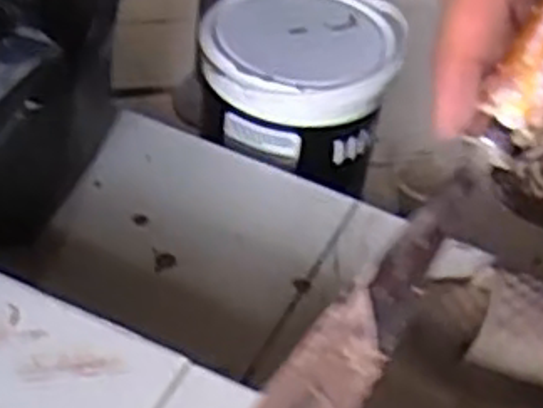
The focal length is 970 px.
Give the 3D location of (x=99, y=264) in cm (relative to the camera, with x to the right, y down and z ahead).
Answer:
(-13.0, 4.6, 73.7)

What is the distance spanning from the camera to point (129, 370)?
1.676 ft

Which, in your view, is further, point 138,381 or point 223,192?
point 223,192

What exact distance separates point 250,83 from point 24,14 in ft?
0.727

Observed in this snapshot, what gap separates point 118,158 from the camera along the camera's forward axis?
812 millimetres

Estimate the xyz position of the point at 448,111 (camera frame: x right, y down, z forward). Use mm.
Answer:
(46, -24, 255)

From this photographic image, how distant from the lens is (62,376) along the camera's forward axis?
505 millimetres

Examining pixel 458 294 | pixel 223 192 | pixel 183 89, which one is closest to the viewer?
pixel 458 294

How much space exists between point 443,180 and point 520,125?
2.261 feet

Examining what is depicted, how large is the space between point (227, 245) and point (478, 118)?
1.712 ft

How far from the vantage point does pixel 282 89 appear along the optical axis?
0.840 meters

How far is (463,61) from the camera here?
250 mm

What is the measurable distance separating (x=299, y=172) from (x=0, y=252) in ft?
0.908

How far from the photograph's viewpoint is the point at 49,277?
725 mm

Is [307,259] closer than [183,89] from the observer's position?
Yes

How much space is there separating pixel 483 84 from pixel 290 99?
0.589m

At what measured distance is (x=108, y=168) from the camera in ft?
2.632

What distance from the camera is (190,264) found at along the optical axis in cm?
75.0

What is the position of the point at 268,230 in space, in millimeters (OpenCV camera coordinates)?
(-2, 22, 785)

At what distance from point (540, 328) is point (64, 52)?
37.5 cm

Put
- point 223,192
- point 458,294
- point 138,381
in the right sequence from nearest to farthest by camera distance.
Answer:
point 138,381, point 458,294, point 223,192

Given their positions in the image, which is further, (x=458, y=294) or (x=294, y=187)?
(x=294, y=187)

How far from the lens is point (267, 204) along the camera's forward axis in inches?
31.81
